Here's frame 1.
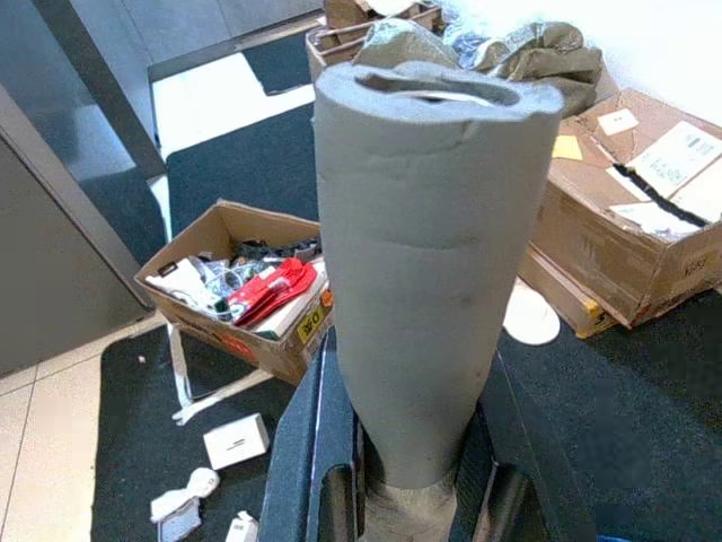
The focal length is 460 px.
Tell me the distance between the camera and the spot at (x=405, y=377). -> 6.1 centimeters
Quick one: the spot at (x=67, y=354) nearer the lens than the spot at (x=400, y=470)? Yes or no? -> no
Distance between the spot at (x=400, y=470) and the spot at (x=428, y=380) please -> 2.2 centimeters
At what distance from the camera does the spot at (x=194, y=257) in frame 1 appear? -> 114.3 centimeters
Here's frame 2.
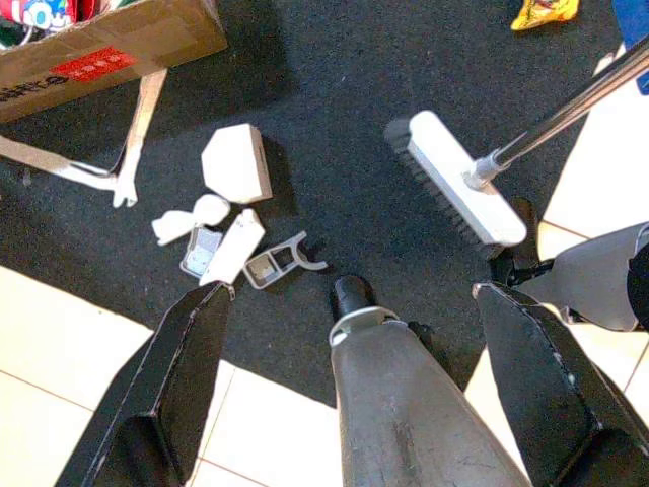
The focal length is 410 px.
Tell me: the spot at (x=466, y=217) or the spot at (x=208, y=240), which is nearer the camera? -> the spot at (x=466, y=217)
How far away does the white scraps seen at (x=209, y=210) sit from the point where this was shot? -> 61.7 centimeters
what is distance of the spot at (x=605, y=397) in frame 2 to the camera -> 6.8 centimeters
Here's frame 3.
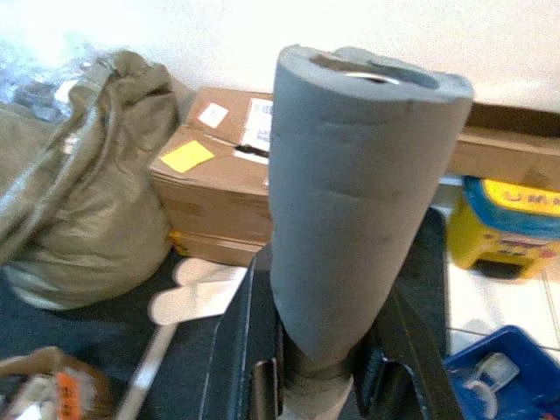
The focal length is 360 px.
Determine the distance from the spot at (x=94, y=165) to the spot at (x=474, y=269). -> 89.4 centimeters
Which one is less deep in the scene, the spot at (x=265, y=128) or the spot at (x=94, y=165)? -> the spot at (x=94, y=165)
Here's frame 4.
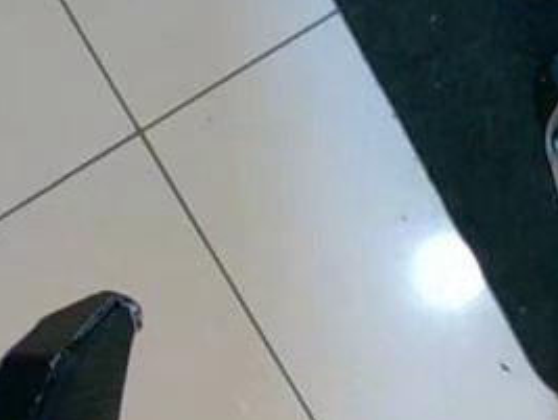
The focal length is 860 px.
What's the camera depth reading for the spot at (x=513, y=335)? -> 63.5 centimeters
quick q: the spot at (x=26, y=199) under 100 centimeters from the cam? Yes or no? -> yes
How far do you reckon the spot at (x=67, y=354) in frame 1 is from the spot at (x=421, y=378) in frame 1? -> 138.9 centimeters
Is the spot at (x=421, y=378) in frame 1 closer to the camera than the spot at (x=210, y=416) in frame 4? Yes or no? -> yes
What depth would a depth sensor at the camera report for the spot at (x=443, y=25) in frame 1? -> 117.2 centimeters
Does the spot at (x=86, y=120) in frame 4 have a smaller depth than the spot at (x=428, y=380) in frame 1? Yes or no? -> no
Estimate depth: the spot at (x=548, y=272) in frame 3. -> 85.6 centimeters
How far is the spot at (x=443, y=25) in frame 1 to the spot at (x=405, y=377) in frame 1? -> 129.7 centimeters
